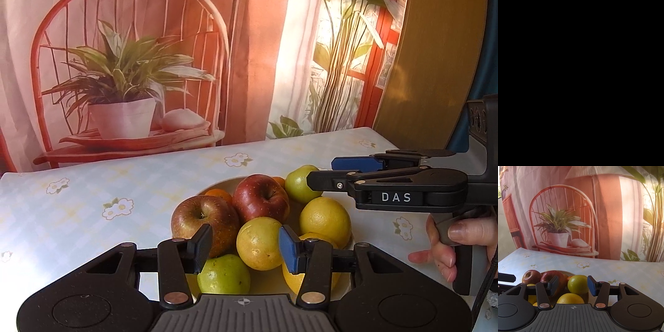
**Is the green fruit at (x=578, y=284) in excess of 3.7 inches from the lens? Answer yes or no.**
Yes

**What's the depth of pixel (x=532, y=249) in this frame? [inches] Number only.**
25.1

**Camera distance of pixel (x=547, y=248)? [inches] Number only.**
23.0

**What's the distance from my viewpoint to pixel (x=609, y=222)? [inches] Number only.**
15.1

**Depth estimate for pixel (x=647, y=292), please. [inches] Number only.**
7.3

